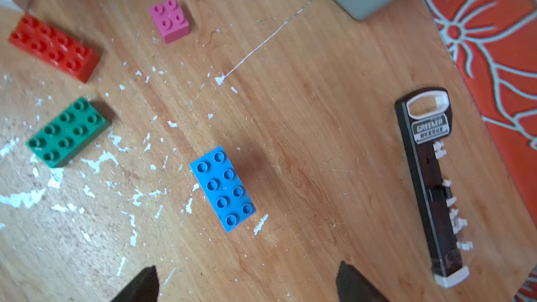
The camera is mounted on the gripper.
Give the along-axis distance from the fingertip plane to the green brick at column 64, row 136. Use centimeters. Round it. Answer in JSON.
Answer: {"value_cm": 13}
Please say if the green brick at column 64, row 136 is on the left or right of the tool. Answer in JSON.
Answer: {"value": "left"}
